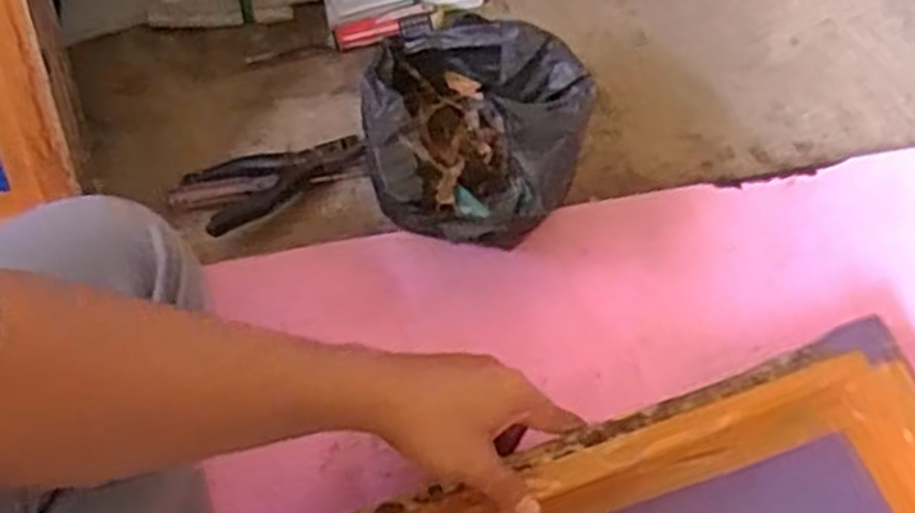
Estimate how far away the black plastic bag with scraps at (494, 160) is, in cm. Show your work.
Edge pixels: (479, 14), (481, 247)
Real size ≈ 17.9 cm
Size in the image = √((481 - 479)² + (247 - 14)²) = 233 px
Focal length ≈ 920 px
Depth = focal length × real size / size in the image = 920 × 17.9 / 233 = 70.7 cm
